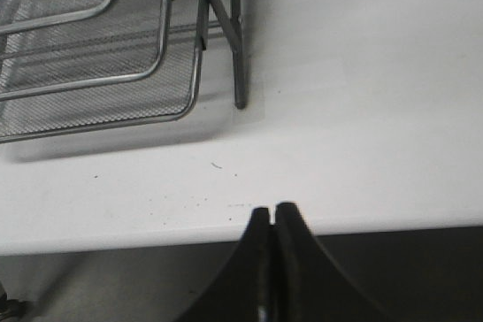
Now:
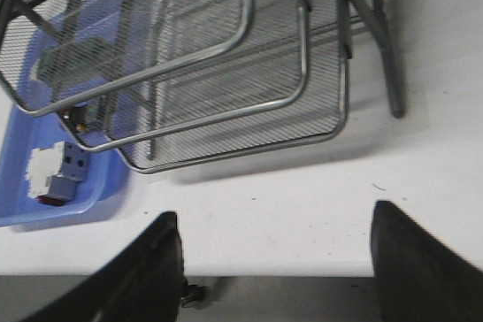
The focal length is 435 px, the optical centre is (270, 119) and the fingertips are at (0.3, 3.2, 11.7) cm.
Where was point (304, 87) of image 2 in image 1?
[159, 64]
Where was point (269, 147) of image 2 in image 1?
[118, 123]
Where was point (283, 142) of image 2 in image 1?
[133, 120]
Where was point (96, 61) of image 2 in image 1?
out of view
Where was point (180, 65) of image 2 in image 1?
[39, 26]
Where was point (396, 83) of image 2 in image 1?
[242, 80]
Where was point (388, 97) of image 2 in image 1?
[234, 91]
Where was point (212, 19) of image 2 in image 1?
out of view
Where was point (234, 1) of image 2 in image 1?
out of view
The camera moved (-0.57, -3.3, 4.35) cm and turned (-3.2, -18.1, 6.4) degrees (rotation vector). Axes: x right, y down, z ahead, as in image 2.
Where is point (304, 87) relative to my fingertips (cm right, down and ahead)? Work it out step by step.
In image 1: (159, 64)
Lens distortion: small
Without the rotation = (159, 64) rotated by (3.2, 18.1, -6.4) degrees = (292, 46)
Parallax in y = 46 − 87 = -41 px
Pixels from centre = 46 − 119 = -73 px
Depth = (focal length × move down − pixels from centre × move ahead) ÷ parallax = (435 × (-3.3) − (-73) × 4.35) ÷ (-41) = (-1435.5 − (-317.55)) ÷ (-41) = -1117.95 ÷ (-41) = 27.3 cm
Right of the camera = (x − centre x) × depth ÷ focal length = (304 − 270) × 27.3 ÷ 435 = 2.1 cm
Down from the camera = (y − centre y) × depth ÷ focal length = (87 − 119) × 27.3 ÷ 435 = -2.0 cm
From the fingertips = (right, down, depth) − fingertips = (2.1, -2.0, 27.3) − (0.3, 3.2, 11.7) = (1.8, -5.2, 15.6) cm
Between the fingers? no
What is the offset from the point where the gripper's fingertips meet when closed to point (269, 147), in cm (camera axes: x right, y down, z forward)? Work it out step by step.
In image 1: (118, 123)
Lens distortion: small
Without the rotation = (118, 123) rotated by (3.2, 18.1, -6.4) degrees = (261, 108)
Parallax in y = 108 − 147 = -39 px
Pixels from centre = 108 − 119 = -11 px
Depth = (focal length × move down − pixels from centre × move ahead) ÷ parallax = (435 × (-3.3) − (-11) × 4.35) ÷ (-39) = (-1435.5 − (-47.85)) ÷ (-39) = -1387.65 ÷ (-39) = 35.6 cm
Right of the camera = (x − centre x) × depth ÷ focal length = (269 − 270) × 35.6 ÷ 435 = -0.1 cm
Down from the camera = (y − centre y) × depth ÷ focal length = (147 − 119) × 35.6 ÷ 435 = 2.3 cm
From the fingertips = (right, down, depth) − fingertips = (-0.1, 2.3, 35.6) − (0.3, 3.2, 11.7) = (-0.4, -0.9, 23.9) cm
Between the fingers? no
